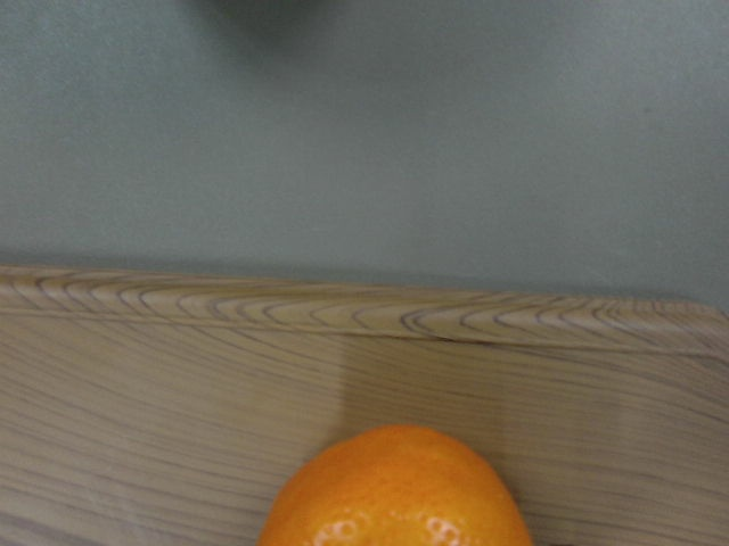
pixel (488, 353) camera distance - 6 inches
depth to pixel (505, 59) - 7 inches
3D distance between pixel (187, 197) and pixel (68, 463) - 4 inches
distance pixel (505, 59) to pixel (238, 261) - 4 inches
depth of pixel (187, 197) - 7 inches
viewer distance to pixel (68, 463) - 7 inches
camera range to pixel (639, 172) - 7 inches
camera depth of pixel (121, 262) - 7 inches
